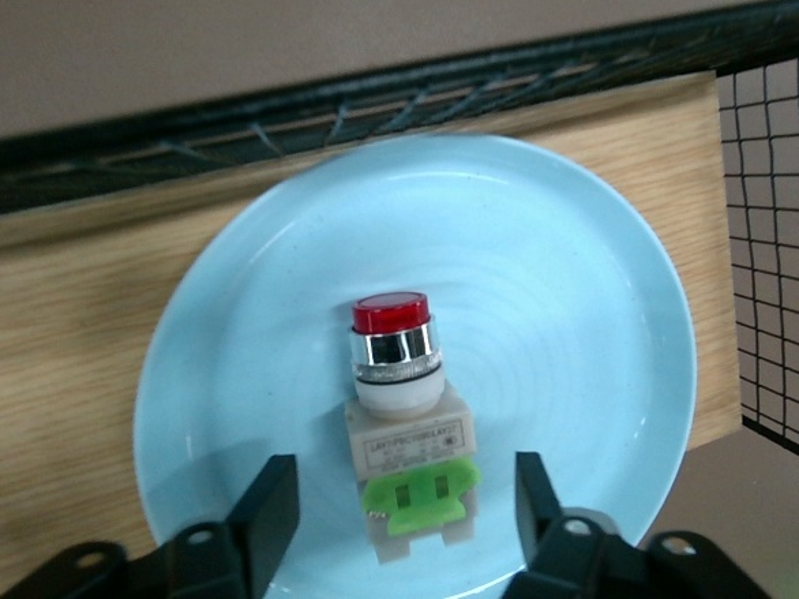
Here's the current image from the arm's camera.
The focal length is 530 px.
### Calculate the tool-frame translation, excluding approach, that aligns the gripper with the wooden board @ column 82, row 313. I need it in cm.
left 11.9 and up 4.7

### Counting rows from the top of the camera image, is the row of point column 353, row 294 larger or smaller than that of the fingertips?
smaller

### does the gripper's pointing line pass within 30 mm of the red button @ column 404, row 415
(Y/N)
Y

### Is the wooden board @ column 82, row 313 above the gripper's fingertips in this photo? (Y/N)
Y

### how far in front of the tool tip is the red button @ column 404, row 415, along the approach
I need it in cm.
1.2

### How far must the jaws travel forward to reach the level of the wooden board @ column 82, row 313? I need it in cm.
3.0

